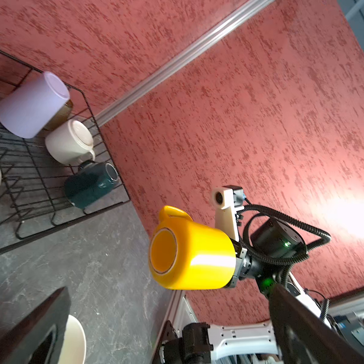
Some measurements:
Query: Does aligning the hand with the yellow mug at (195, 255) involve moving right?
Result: yes
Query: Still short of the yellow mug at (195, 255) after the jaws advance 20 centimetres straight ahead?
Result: no
